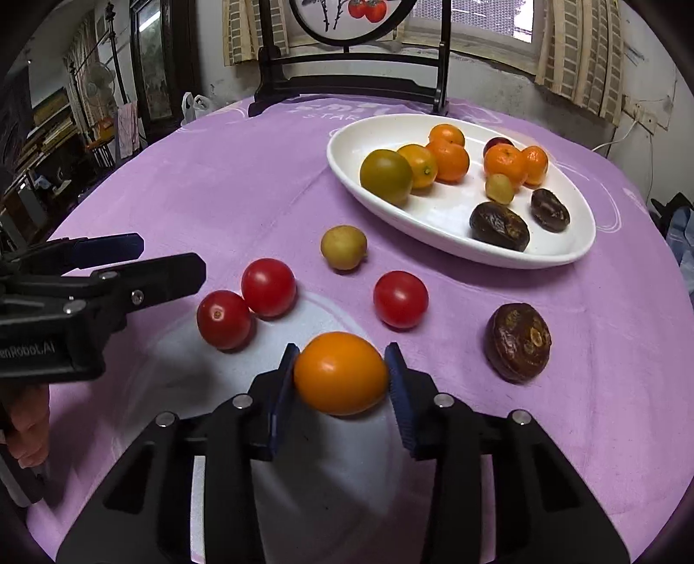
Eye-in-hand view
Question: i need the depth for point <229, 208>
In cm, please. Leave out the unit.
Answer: 20.8

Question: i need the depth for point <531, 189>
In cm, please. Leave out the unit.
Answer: 21.9

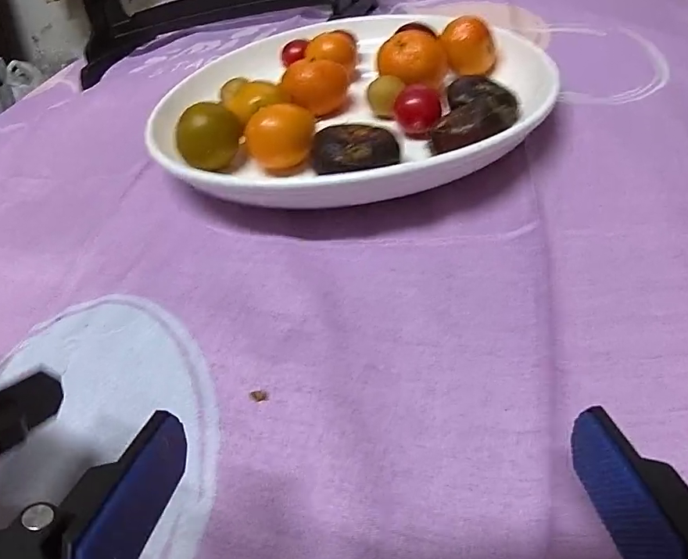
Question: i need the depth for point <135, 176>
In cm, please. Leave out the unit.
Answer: 29.2

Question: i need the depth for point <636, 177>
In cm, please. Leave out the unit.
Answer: 20.4

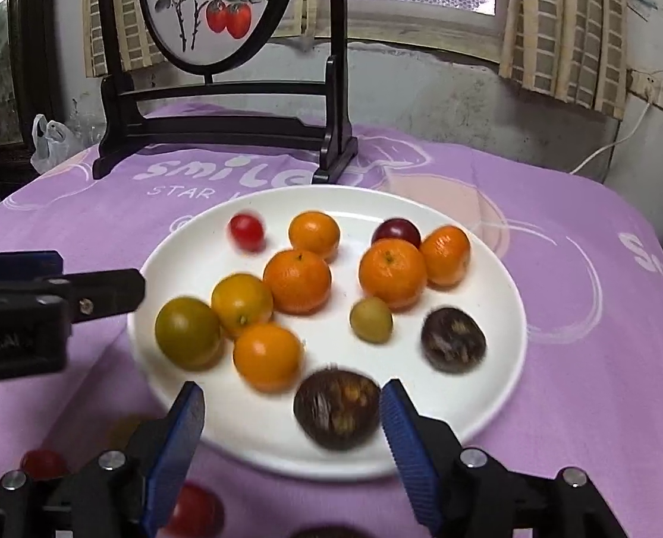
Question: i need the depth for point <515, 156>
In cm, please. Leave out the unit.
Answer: 92.2

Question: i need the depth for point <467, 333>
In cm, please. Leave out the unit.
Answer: 20.3

